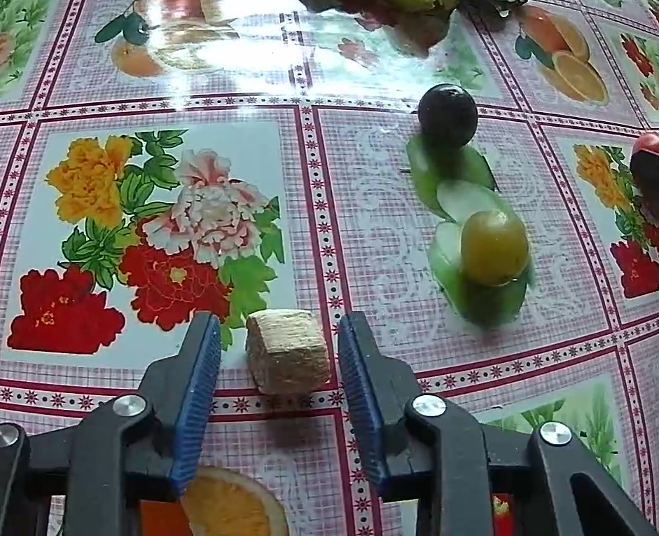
Operator: depth of the spot at pixel (183, 19)
Robot: It's 0.187 m away.
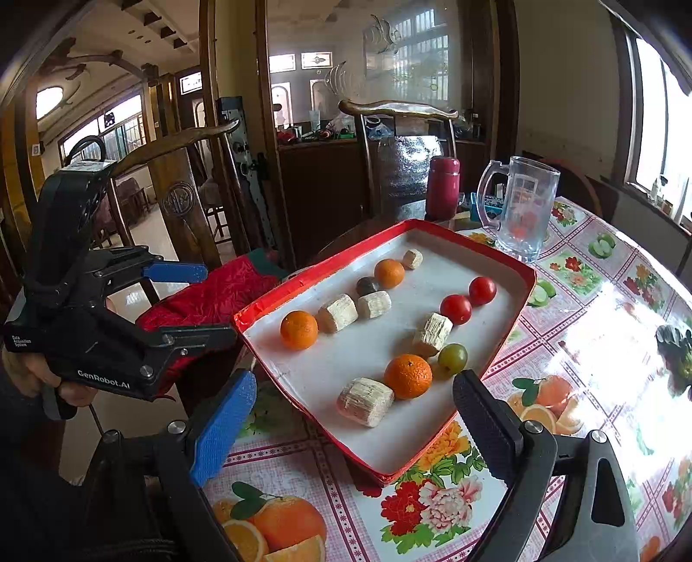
Operator: depth of the spot at pixel (532, 343)
Robot: It's 0.232 m away.
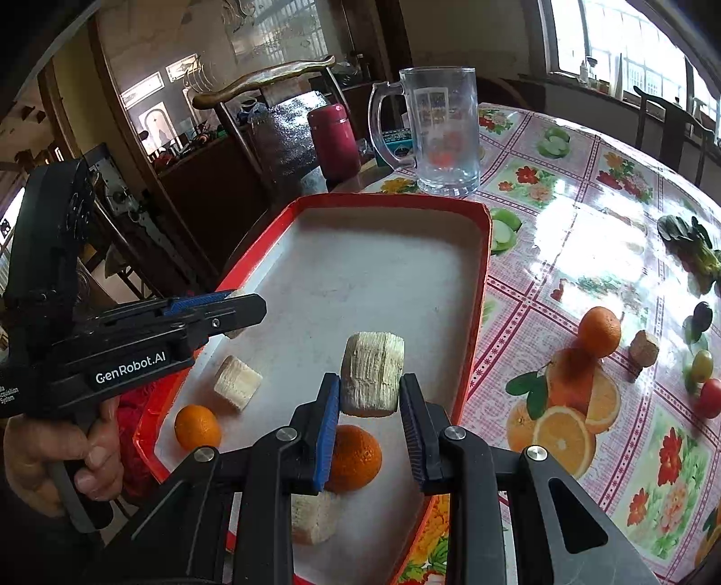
Operator: depth of the spot at pixel (467, 303)
Robot: It's 0.190 m away.
